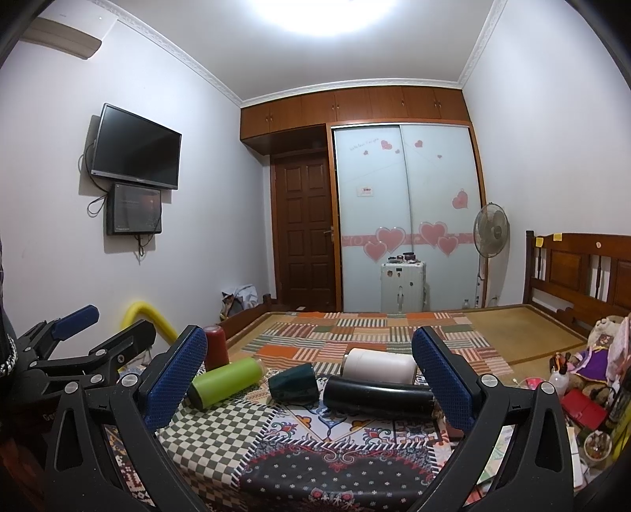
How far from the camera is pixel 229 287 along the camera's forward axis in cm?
230.4

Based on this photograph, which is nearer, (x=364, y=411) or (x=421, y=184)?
(x=364, y=411)

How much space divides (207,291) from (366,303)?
1.499m

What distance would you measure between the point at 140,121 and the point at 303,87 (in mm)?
1840

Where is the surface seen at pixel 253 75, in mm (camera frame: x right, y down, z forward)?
(-550, -1866, 1877)

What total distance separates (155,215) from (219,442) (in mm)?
1433

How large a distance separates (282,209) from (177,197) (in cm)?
165.6

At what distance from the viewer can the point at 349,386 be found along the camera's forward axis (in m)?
0.362

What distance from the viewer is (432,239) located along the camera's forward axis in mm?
2111

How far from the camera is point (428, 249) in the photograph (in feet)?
6.990

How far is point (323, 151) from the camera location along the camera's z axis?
113.73 inches

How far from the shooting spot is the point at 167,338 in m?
1.411

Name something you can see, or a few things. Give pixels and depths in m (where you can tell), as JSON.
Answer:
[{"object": "green tumbler", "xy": [227, 380], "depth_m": 0.416}, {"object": "black flask", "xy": [379, 396], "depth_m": 0.332}, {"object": "dark red cup", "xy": [216, 347], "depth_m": 0.477}, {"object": "red box", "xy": [584, 408]}, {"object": "white cup", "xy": [379, 368], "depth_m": 0.394}, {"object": "dark green cup", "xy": [295, 382], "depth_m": 0.398}]

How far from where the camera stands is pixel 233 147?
2.355 meters

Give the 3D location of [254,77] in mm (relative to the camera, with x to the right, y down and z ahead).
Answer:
(-551, -1871, 1923)

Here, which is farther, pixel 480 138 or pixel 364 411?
pixel 480 138

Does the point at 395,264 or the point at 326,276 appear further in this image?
the point at 326,276

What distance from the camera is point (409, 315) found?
140.7 centimetres
